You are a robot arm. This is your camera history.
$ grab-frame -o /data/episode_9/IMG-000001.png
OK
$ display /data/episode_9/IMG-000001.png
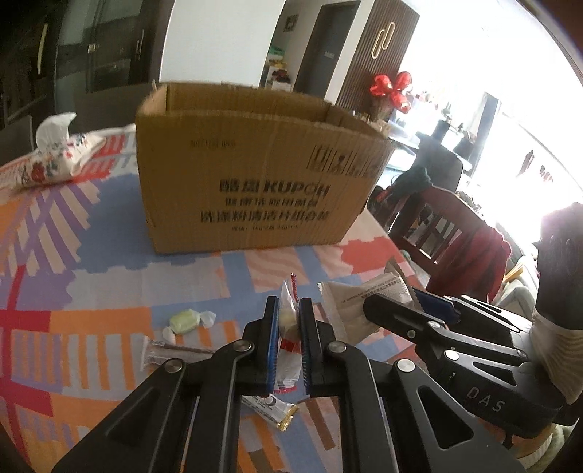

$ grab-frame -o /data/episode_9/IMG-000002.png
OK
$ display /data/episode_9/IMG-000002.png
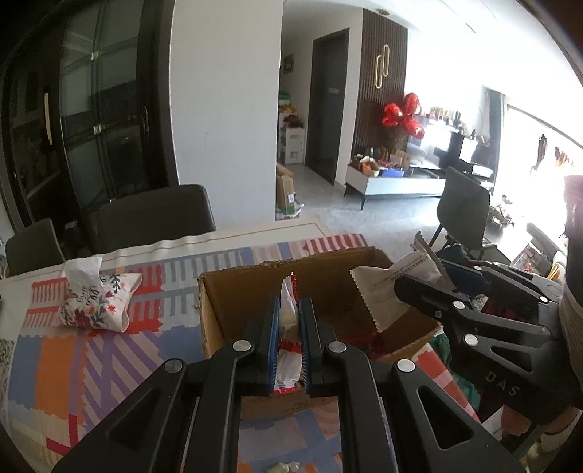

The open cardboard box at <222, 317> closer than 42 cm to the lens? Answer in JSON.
{"estimate": true}
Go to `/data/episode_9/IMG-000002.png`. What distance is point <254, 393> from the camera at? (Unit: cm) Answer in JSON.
{"estimate_cm": 6.9}
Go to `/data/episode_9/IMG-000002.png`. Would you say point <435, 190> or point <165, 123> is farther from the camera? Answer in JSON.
{"estimate": "point <435, 190>"}
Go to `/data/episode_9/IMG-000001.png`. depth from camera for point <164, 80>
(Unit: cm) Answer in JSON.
{"estimate_cm": 83.3}
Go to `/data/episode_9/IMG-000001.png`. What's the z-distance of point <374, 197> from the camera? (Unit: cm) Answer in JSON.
{"estimate_cm": 59.7}
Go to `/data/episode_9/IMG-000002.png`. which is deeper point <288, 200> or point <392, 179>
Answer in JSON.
{"estimate": "point <392, 179>"}
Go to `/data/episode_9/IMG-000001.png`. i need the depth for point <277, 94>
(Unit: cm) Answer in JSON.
{"estimate_cm": 24.3}
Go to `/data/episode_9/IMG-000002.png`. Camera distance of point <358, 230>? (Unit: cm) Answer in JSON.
{"estimate_cm": 196.3}
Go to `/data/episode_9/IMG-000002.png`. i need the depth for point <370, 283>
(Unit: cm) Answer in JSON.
{"estimate_cm": 14.8}
